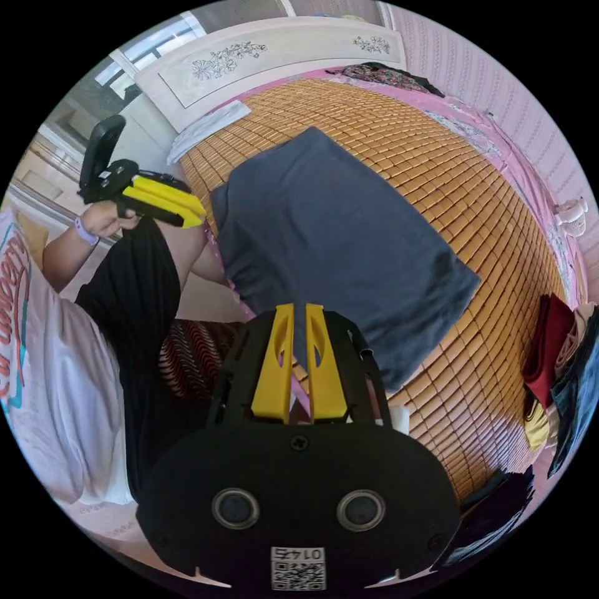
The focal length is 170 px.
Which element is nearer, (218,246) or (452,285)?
(452,285)

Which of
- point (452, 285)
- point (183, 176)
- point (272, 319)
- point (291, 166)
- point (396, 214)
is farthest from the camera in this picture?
point (183, 176)

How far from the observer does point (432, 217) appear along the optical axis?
27.0cm

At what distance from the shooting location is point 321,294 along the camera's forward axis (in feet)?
0.879

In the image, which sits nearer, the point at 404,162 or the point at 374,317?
the point at 374,317

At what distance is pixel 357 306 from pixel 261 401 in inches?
8.71

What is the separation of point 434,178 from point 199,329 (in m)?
0.818

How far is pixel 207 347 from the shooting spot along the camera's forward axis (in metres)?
0.509

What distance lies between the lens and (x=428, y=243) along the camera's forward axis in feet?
0.823

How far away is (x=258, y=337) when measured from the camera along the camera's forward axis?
8.9 centimetres

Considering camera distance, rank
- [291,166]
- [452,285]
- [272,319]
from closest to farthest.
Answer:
1. [272,319]
2. [452,285]
3. [291,166]

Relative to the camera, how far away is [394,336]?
0.769ft

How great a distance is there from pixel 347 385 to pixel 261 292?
24.9 centimetres

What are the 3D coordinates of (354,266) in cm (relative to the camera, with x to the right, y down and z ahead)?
(8.4, -6.1, 26.5)

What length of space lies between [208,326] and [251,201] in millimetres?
469

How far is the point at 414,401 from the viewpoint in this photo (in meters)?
0.225

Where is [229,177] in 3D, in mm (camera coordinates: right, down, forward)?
(-183, -329, 359)

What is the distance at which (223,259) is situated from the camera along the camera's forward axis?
31.7cm

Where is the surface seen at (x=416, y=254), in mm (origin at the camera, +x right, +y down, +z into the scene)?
(195, -85, 251)

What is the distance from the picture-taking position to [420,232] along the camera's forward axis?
0.843 feet

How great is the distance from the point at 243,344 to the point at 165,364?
0.394m

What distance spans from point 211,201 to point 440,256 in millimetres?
509

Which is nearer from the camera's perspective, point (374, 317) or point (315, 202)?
point (374, 317)
